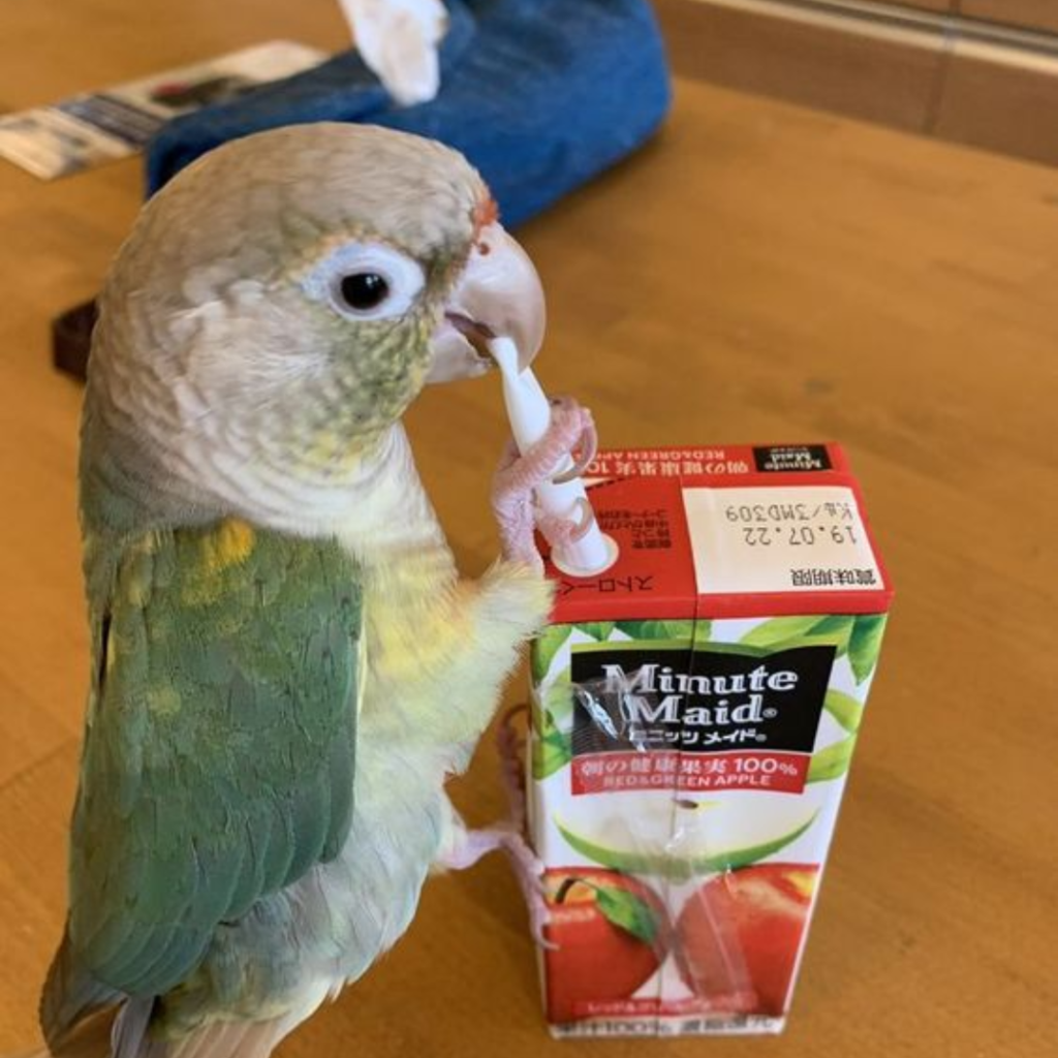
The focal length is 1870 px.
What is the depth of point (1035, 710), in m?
0.380
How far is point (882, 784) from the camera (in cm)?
37.0
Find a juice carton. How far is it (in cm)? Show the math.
Location: (698, 733)
Edges: (644, 1032), (753, 448)
Size in pixels = √((753 − 644)² + (1032 − 448)²) = 594 px
Real size ≈ 9.8 cm
Depth = focal length × real size / size in pixels = 1870 × 9.8 / 594 = 30.9 cm
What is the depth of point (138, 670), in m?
0.286
